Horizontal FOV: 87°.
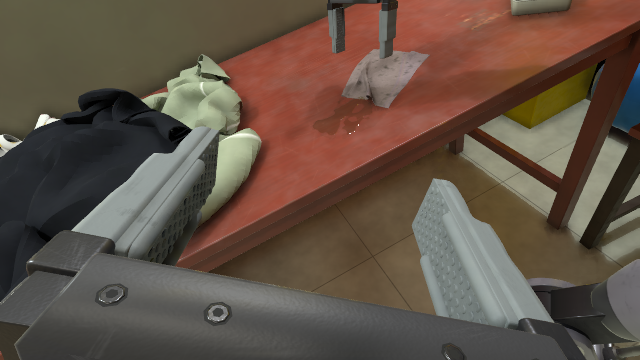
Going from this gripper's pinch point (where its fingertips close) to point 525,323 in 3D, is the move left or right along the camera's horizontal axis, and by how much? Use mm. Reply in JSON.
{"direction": "right", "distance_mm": 51}

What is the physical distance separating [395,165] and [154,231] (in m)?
0.550

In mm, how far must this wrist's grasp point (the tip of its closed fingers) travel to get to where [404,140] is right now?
392

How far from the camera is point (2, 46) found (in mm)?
714

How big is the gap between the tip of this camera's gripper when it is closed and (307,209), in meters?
0.424

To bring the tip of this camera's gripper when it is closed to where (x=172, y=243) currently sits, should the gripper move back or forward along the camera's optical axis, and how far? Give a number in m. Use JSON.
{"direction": "back", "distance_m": 0.043}

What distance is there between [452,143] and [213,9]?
1.075m

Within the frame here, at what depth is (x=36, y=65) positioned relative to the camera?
0.756 meters

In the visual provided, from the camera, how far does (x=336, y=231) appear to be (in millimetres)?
1351

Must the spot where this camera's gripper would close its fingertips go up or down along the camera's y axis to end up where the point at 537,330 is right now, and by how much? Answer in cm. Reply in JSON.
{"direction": "down", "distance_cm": 3.7}

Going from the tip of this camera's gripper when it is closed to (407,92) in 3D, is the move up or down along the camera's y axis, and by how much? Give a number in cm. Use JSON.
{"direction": "up", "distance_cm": 15.8}

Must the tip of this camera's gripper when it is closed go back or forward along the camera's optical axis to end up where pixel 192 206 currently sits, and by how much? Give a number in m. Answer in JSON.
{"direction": "back", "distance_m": 0.029}

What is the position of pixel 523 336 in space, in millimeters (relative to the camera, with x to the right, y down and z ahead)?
(42, 32, 69)

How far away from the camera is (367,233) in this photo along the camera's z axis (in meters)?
1.309

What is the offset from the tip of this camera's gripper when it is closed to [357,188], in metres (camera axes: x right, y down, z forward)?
(0.065, 0.015, 0.444)

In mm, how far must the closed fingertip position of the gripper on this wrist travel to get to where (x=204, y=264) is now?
456

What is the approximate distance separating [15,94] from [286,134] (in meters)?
0.667

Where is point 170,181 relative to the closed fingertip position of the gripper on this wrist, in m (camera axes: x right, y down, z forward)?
(-0.047, 0.000, -0.050)

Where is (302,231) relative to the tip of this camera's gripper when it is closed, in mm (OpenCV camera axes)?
(-73, 212, 1239)

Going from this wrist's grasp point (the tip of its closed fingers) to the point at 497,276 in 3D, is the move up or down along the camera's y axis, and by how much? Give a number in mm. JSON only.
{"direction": "down", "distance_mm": 28}
